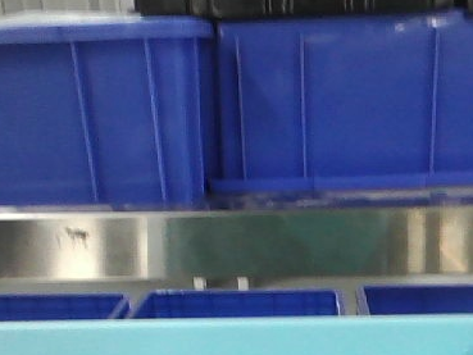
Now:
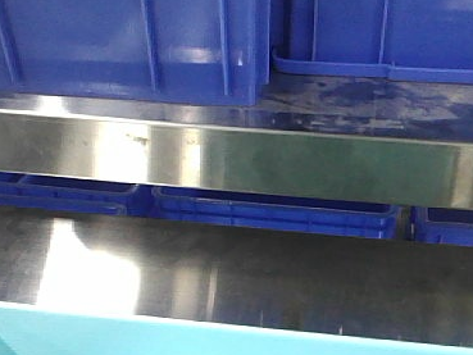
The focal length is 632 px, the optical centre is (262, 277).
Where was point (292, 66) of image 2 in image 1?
[226, 185]
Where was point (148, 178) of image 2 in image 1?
[88, 273]
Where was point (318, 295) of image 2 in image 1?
out of view
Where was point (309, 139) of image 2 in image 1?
[241, 217]
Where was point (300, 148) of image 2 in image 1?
[234, 226]
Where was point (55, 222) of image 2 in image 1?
out of view
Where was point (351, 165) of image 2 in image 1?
[284, 240]
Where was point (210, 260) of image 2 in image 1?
hidden
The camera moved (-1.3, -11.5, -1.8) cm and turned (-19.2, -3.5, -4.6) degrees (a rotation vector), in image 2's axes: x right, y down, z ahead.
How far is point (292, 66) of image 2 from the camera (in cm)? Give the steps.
In image 1: (226, 185)
Lens distortion: small
With the camera's turn undone = (226, 185) rotated by (19.2, 3.5, 4.6) degrees = (281, -53)
Shift in y = -53 - 66 = -119 px
Pixels from centre = -53 - 277 = -330 px
Depth = (focal length * move down - pixels from centre * move ahead) / shift = (632 * (-11.5) - (-330) * (-1.8)) / (-119) = (-7268 - 594) / (-119) = -7862 / (-119) = 66.1 cm
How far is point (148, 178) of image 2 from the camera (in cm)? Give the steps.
In image 1: (88, 273)
Lens distortion: small
With the camera's turn undone = (88, 273) rotated by (19.2, 3.5, 4.6) degrees = (129, 41)
Shift in y = 41 - 178 = -137 px
Pixels from centre = 41 - 277 = -236 px
Depth = (focal length * move down - pixels from centre * move ahead) / shift = (632 * (-11.5) - (-236) * (-1.8)) / (-137) = (-7268 - 424.8) / (-137) = -7692.8 / (-137) = 56.2 cm
